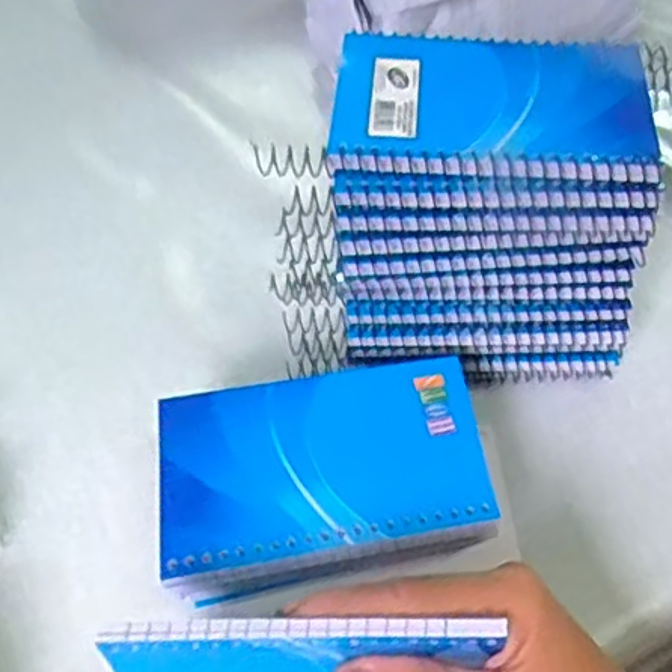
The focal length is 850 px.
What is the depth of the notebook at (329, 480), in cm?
34.6
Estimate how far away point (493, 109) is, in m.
0.345
